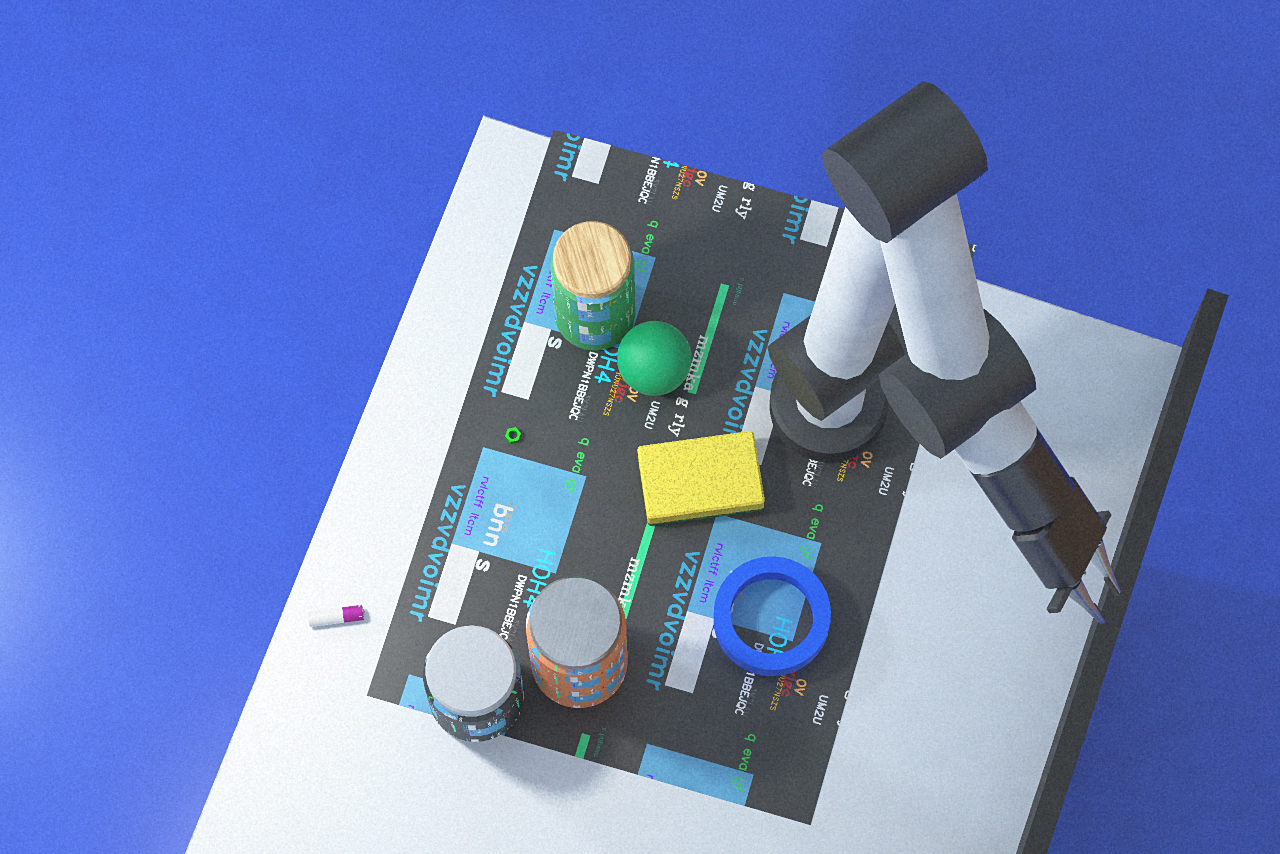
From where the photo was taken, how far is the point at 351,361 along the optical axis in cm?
395.3

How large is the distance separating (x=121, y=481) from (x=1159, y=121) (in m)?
1.299

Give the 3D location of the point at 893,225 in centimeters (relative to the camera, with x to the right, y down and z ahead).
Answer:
(18.4, -14.6, 245.8)

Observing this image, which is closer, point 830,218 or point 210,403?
point 830,218

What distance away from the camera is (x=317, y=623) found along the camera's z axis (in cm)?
306.9

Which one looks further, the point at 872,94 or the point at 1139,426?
the point at 872,94

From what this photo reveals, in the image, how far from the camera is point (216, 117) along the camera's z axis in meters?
4.049

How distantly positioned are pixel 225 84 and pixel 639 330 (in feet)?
3.704

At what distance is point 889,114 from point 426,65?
1672 millimetres

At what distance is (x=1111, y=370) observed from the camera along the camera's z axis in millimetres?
3151

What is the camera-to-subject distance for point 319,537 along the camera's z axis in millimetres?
3105

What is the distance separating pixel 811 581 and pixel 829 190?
1.042 meters

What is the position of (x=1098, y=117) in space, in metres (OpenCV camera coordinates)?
(0.548, -0.370, 4.043)

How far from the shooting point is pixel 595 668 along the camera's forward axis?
2.929 metres

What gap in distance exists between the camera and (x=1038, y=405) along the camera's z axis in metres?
3.141

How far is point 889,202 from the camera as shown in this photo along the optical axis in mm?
2446

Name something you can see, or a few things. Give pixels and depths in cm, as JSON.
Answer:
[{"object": "ball", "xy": [654, 358], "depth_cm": 308.5}, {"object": "jar", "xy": [473, 683], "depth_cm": 295.4}]

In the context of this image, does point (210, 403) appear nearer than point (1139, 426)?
No
